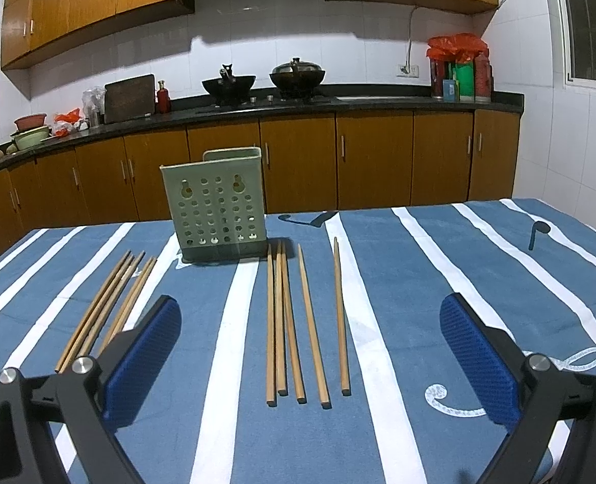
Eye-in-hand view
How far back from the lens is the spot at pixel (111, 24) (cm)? 142.4cm
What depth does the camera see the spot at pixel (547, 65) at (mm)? 1096mm
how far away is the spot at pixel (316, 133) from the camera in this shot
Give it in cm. 150.6cm
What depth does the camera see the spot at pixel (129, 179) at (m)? 1.566m
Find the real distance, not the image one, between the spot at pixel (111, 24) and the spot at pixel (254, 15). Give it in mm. 998mm
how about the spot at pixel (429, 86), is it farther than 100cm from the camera yep
